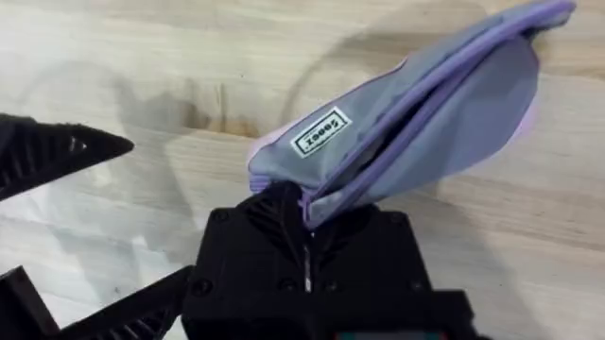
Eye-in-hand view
1. How far into the scene is the spot at column 30, row 275, counting from the camera?
[A] 16 in
[B] 8 in
[C] 6 in
[D] 11 in
[A] 16 in
2. How far into the scene is the spot at column 242, row 65, counting from the camera?
[A] 12 in
[B] 21 in
[A] 12 in
3. How far into the scene is the spot at column 116, row 41, counting from the camera?
[A] 3 in
[B] 6 in
[C] 13 in
[C] 13 in
